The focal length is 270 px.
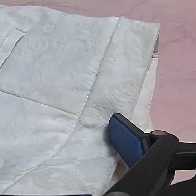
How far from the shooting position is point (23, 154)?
0.418 ft

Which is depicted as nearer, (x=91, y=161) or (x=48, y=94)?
(x=91, y=161)

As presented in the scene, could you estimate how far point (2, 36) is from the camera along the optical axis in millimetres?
178

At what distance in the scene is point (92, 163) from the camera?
0.420ft

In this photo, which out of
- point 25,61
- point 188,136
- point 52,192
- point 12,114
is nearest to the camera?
point 52,192

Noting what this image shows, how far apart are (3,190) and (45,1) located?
37.9 cm

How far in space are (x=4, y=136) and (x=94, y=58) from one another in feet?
0.24

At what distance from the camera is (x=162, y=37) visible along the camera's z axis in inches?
13.55

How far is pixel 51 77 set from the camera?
16.0cm

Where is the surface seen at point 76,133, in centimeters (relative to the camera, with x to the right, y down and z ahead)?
(-1.1, 1.9, 14.2)

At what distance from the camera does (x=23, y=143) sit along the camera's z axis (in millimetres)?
134

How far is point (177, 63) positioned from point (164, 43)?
1.92 inches

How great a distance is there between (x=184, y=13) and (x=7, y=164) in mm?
420

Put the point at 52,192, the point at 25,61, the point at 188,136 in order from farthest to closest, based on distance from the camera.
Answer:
the point at 188,136
the point at 25,61
the point at 52,192

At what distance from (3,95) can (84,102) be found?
0.161ft

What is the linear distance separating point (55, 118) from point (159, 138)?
6.4 cm

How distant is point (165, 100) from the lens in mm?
229

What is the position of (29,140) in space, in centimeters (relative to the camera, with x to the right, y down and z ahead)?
(-3.5, 2.3, 13.6)

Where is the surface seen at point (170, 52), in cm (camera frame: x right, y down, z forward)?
(8.8, -5.2, 31.1)

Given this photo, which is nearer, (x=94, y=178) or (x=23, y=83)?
(x=94, y=178)

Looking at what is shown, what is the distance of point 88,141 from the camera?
140mm

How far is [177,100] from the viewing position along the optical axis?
23.1cm
